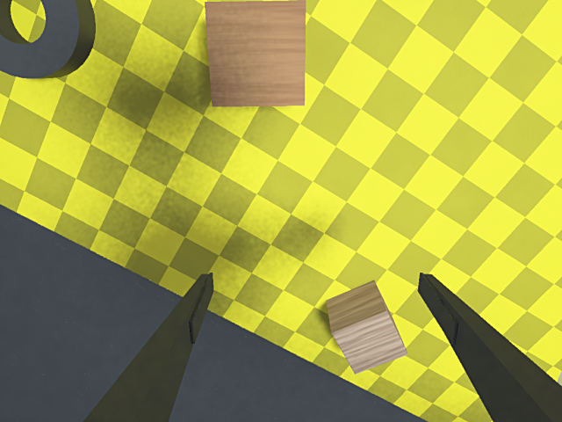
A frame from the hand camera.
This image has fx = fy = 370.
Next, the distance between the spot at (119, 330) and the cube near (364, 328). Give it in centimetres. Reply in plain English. My estimate is 104.9 cm.
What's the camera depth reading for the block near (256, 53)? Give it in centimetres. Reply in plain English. About 18.2 cm.
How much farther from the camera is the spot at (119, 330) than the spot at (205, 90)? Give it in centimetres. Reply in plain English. Roughly 87.2 cm farther from the camera.
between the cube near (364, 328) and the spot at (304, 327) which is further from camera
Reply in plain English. I think the spot at (304, 327).
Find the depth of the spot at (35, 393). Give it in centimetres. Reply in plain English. Looks like 120.2 cm.
